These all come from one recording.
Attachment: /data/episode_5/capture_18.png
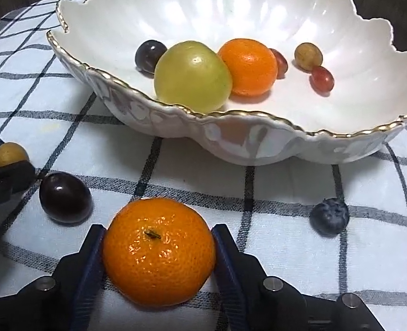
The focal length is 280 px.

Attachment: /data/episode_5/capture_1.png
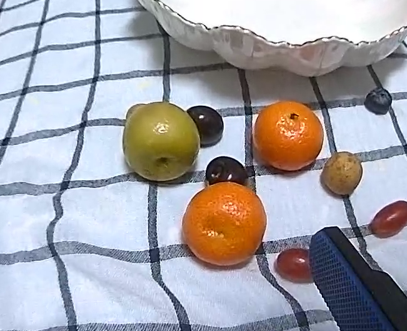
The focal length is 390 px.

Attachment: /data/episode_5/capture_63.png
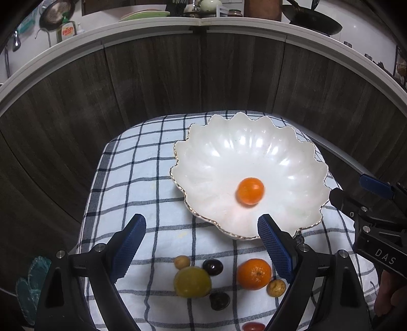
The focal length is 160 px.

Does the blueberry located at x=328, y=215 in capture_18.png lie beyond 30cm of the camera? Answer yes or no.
no
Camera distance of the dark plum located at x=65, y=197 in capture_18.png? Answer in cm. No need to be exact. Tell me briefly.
The camera is 12cm from the dark plum located at x=65, y=197 in capture_18.png.
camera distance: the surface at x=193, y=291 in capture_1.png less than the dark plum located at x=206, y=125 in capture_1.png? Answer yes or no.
yes
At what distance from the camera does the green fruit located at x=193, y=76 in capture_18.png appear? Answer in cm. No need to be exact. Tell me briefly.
Its depth is about 15cm.
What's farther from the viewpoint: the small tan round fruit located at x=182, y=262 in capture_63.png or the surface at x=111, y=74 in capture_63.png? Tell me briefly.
My answer is the surface at x=111, y=74 in capture_63.png.
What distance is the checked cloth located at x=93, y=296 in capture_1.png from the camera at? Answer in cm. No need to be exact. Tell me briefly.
Roughly 20cm from the viewpoint.
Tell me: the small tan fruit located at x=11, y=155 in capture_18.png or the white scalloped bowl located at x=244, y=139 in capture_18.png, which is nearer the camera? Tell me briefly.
It's the white scalloped bowl.
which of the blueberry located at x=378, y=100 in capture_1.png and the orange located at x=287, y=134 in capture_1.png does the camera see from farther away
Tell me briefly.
The blueberry is the farther one.
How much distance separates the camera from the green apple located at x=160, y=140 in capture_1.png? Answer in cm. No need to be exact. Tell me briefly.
Its depth is about 22cm.
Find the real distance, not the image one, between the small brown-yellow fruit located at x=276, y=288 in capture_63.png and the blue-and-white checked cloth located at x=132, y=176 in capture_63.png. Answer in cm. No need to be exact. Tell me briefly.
~32cm
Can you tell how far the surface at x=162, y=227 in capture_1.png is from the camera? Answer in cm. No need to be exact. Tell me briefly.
Approximately 22cm.
